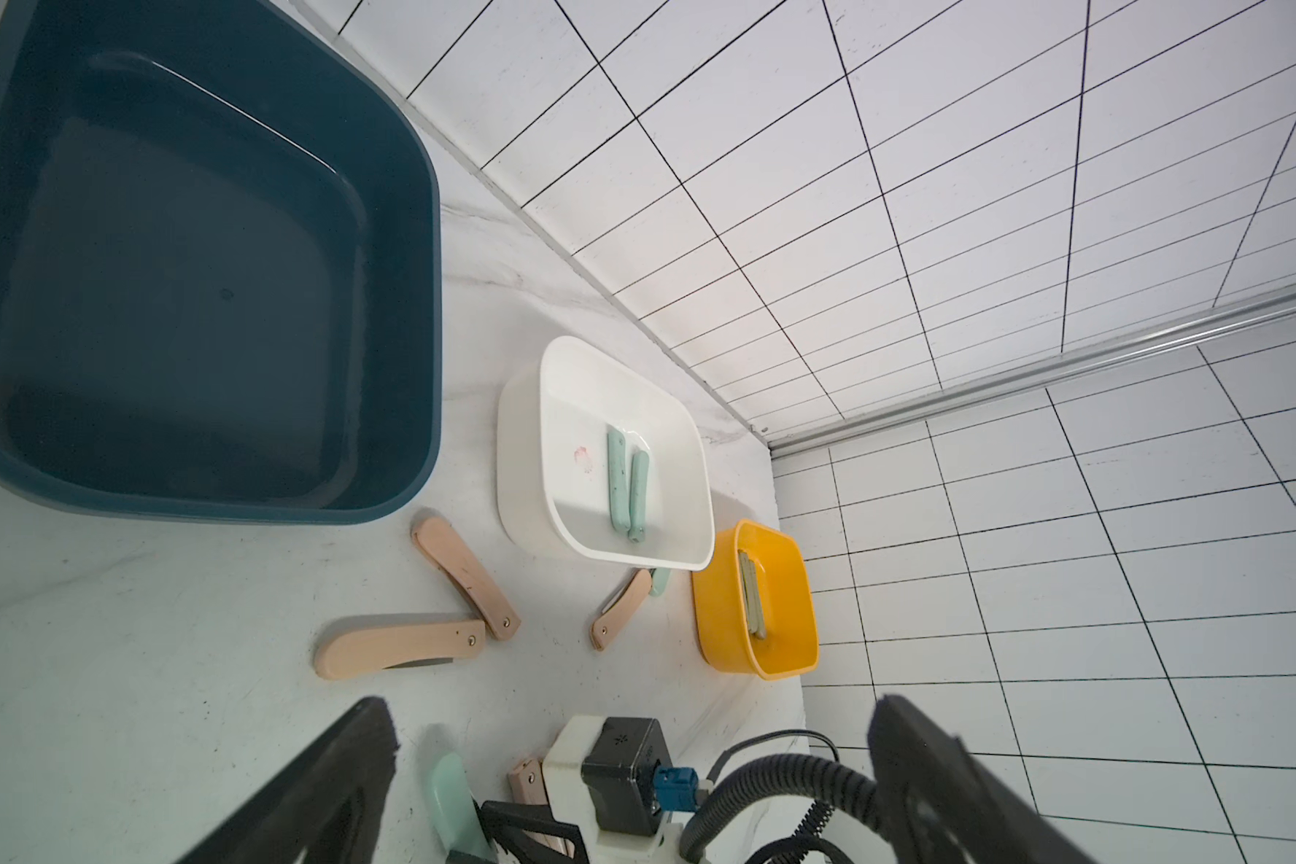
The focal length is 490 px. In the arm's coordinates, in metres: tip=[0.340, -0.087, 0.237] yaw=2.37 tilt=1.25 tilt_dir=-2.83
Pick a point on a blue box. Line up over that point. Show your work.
Blue box: pixel (418, 304)
Going straight down, the gripper lands at: (192, 731)
Offset right in the image ≈ 0.018 m
Offset up in the image ≈ 0.208 m
Image right, in the arm's axes = (cos(yaw), sin(yaw)) = (cos(2.37), sin(2.37)) = (-0.717, 0.697)
Image up, in the arm's axes = (-sin(yaw), cos(yaw)) = (-0.697, -0.717)
Move = offset right * image right + offset up * image up = 0.018 * (-0.717, 0.697) + 0.208 * (-0.697, -0.717) = (-0.158, -0.137) m
Target = tip + move = (0.340, -0.087) + (-0.158, -0.137) = (0.182, -0.224) m
Length of the move = sqrt((-0.158)^2 + (-0.137)^2) = 0.209 m
Already lined up (within 0.02 m)? 0.209 >= 0.02, so no
